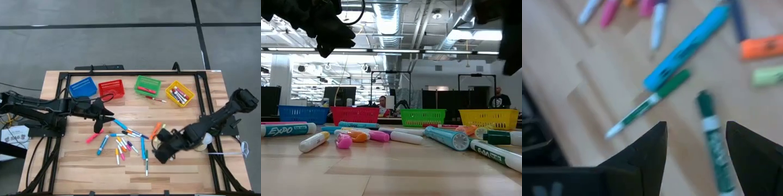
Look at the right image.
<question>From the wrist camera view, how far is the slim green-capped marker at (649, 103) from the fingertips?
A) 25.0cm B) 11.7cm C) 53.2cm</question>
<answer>B)</answer>
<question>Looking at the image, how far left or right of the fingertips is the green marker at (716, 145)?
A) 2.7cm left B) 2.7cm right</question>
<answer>B)</answer>
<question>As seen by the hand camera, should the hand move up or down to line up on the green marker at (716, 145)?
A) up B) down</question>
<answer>B)</answer>
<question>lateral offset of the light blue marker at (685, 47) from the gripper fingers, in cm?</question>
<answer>0.4cm left</answer>
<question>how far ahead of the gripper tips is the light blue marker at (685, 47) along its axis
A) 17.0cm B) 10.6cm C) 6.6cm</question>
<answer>B)</answer>
